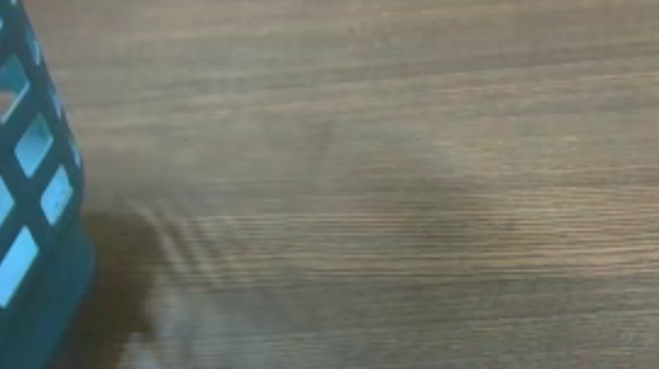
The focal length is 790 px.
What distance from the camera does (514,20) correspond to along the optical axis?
0.432 meters

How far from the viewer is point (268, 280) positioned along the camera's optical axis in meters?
0.326

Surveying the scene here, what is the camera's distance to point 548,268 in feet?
0.973

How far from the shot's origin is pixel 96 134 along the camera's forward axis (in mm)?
427

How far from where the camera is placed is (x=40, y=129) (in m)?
0.301

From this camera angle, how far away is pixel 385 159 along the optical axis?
1.201ft

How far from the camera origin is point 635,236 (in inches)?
11.73

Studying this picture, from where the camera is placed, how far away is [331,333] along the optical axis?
0.298 metres

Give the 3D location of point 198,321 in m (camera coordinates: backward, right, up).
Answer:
(-0.318, -0.048, -0.052)

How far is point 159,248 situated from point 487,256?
0.139 m

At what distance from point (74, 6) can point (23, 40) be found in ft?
0.884

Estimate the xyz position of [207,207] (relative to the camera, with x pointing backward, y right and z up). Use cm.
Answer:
(-36.7, -5.1, -1.0)

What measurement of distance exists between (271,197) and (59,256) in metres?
0.089

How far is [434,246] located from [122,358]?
0.404ft

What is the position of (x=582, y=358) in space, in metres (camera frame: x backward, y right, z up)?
(-0.264, 0.088, -0.061)

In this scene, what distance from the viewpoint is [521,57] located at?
1.328ft

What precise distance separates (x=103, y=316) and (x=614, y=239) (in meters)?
0.202

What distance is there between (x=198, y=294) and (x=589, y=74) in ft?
0.699
